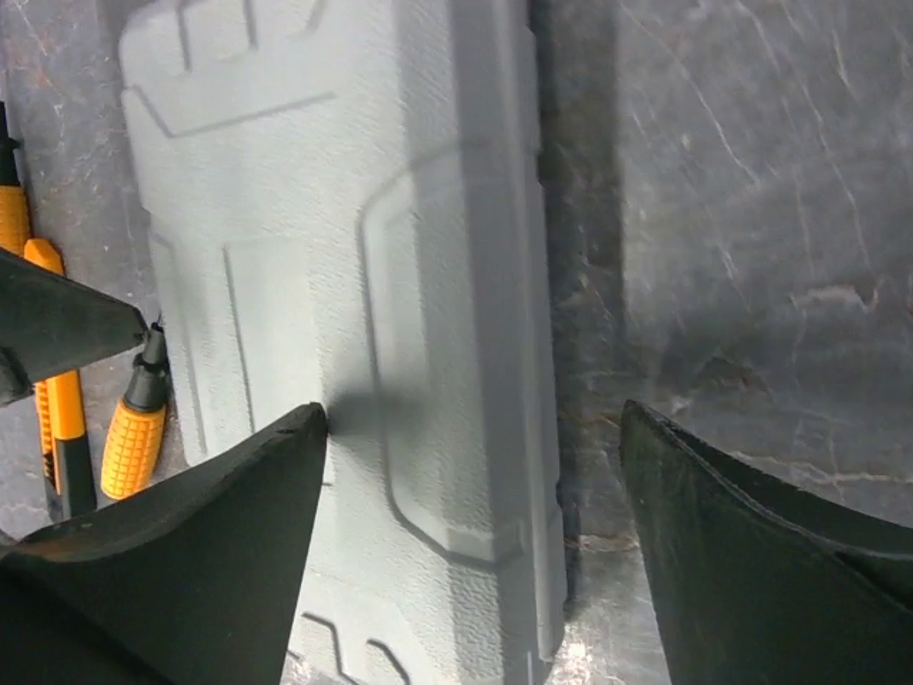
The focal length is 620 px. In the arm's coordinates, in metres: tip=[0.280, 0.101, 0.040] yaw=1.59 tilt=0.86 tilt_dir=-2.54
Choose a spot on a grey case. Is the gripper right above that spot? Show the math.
Grey case: at (335, 122)
Where the gripper would land: (473, 415)
Gap right in the picture ≈ -0.023 m
Gap up in the picture ≈ 0.067 m
Picture right, in the arm's axes = (cos(yaw), sin(yaw)) = (cos(1.59), sin(1.59)) = (-0.019, 1.000)
Picture up, in the arm's axes = (-sin(yaw), cos(yaw)) = (-1.000, -0.019)
Move = gap right * picture right + gap up * picture up = -0.023 * (-0.019, 1.000) + 0.067 * (-1.000, -0.019) = (-0.067, -0.024) m
Goal = tip + move = (0.280, 0.101) + (-0.067, -0.024) = (0.213, 0.077) m
Distance to move = sqrt((-0.067)^2 + (-0.024)^2) = 0.071 m
Lined up (within 0.02 m)? 0.071 >= 0.02, so no
